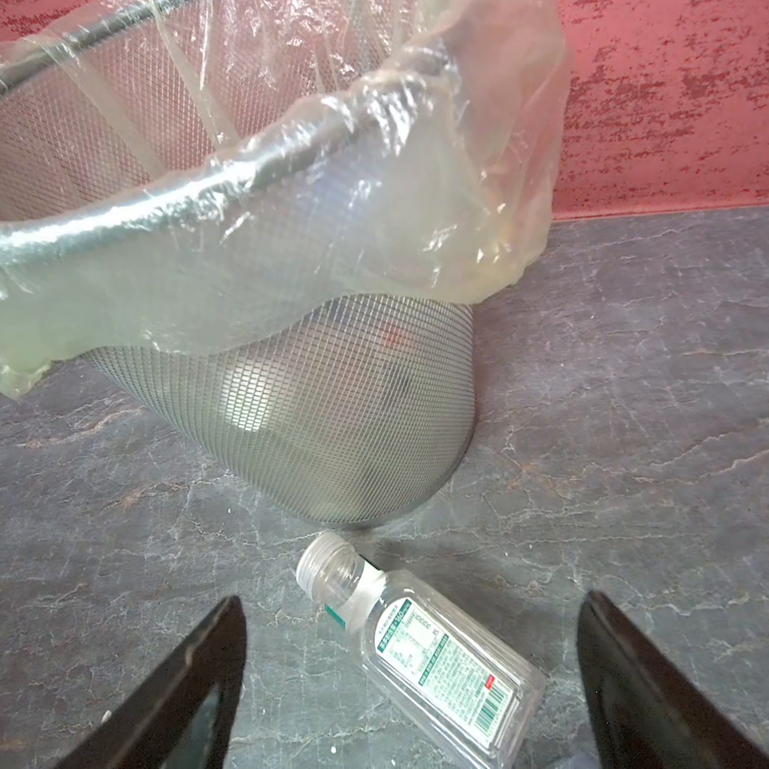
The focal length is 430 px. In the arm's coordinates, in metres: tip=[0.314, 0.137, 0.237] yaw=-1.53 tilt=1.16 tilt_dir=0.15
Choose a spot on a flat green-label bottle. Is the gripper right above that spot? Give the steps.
Flat green-label bottle: at (438, 665)
Going straight down, the gripper lands at: (477, 693)
Offset right in the picture ≈ -0.020 m
Offset up in the picture ≈ 0.012 m
Picture right, in the arm's axes = (cos(yaw), sin(yaw)) = (cos(-1.53), sin(-1.53)) = (0.041, -0.999)
Picture up, in the arm's axes = (-sin(yaw), cos(yaw)) = (0.999, 0.041)
Move = offset right * picture right + offset up * picture up = -0.020 * (0.041, -0.999) + 0.012 * (0.999, 0.041) = (0.011, 0.020) m
Target = tip + move = (0.314, 0.137) + (0.011, 0.020) = (0.325, 0.157) m
Length of the move = sqrt(0.011^2 + 0.020^2) = 0.023 m
Lined up (within 0.02 m)? 0.023 >= 0.02, so no
